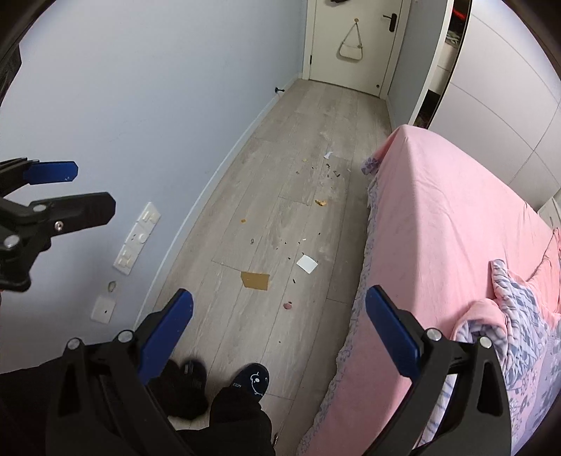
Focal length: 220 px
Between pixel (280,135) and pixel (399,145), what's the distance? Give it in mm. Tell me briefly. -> ~856 mm
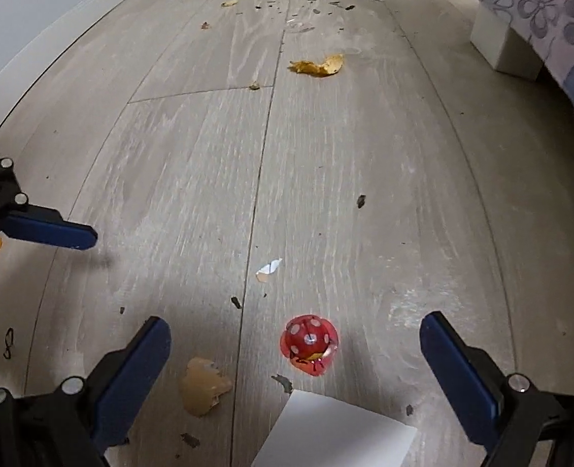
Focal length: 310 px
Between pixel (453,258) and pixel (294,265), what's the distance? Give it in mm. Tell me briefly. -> ~105 mm
